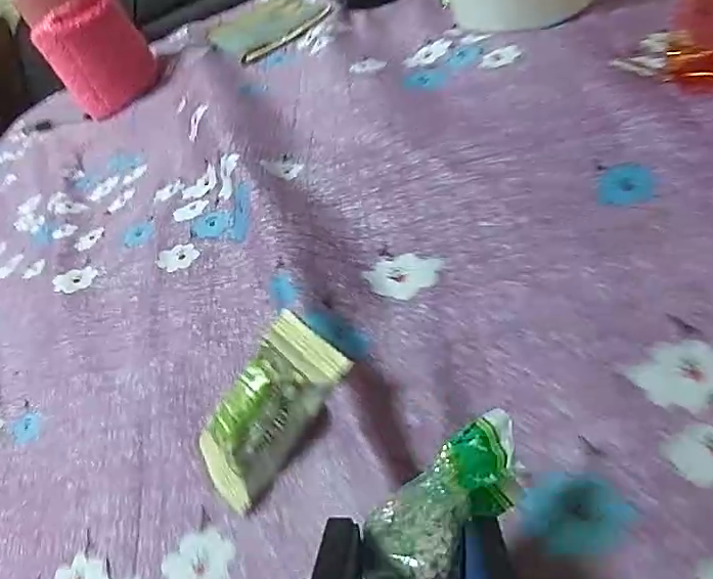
depth at the spot at (375, 8) (centimetres) = 44
est. distance the spot at (558, 333) to the spot at (662, 501) (centimetres) = 6
sensor-to-spot at (12, 139) distance (centimetres) = 64
viewer distance to the spot at (485, 275) (centimetres) = 21
